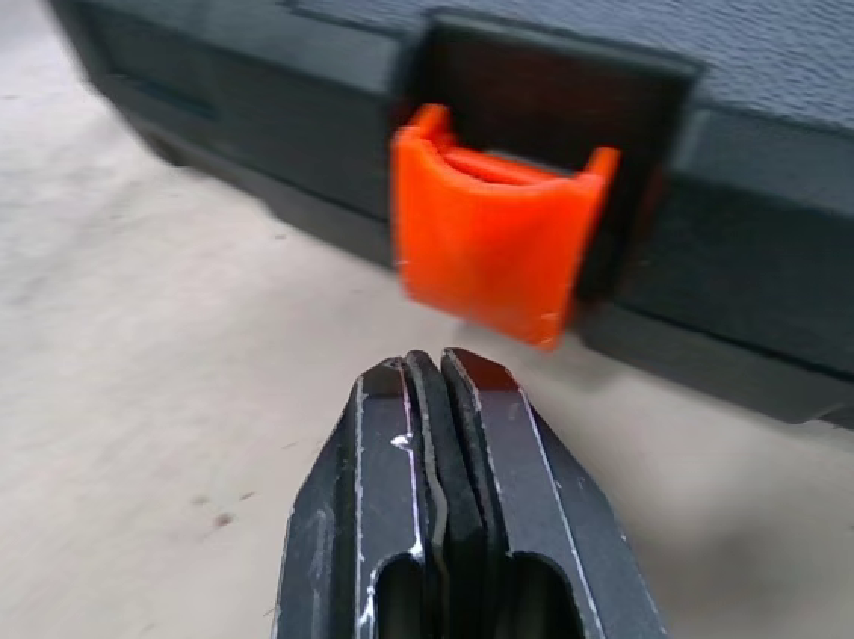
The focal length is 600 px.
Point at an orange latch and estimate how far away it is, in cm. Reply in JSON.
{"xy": [490, 228], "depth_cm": 8.1}
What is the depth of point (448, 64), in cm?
8.5
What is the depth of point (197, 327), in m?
0.133
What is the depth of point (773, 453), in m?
0.099
